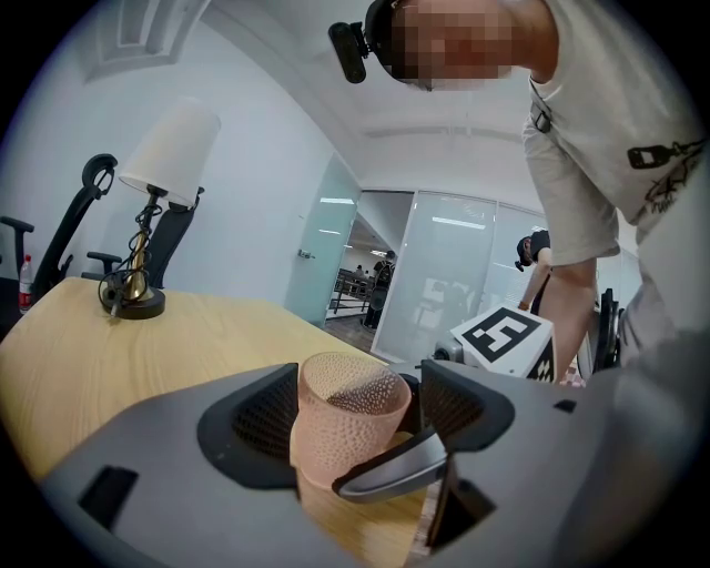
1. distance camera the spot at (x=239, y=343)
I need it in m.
0.243 m
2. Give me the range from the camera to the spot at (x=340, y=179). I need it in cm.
202.5 cm
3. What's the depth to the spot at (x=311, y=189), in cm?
169.8 cm
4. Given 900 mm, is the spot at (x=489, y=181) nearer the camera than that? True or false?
false
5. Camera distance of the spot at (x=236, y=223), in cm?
115.6 cm
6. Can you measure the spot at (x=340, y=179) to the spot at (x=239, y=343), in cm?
233.6 cm
